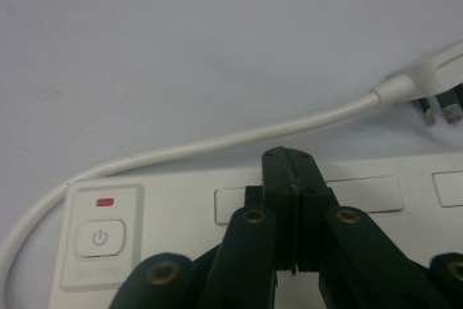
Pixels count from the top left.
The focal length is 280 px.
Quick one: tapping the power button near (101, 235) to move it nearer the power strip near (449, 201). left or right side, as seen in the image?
left

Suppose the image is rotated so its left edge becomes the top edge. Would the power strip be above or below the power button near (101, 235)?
below

